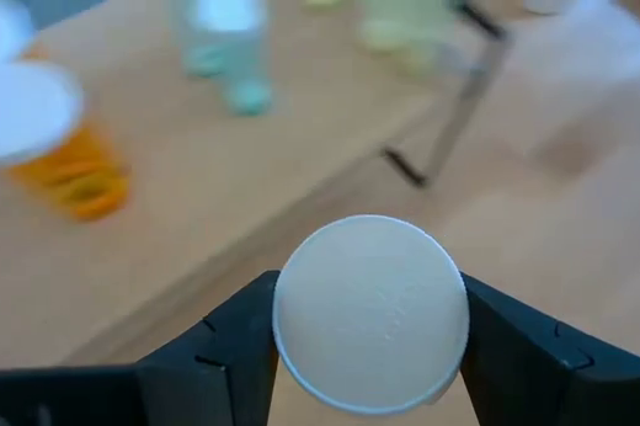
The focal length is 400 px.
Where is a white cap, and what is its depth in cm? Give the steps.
Position in the image: (371, 314)
Edge pixels: (371, 216), (371, 414)
Span in the image = 414 - 216 = 198 px
True span ≈ 4.5 cm
Distance = focal length × true span / span in the image = 400 × 4.5 / 198 = 9.1 cm
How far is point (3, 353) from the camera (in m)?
0.18
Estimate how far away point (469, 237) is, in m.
0.37
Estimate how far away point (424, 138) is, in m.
0.41
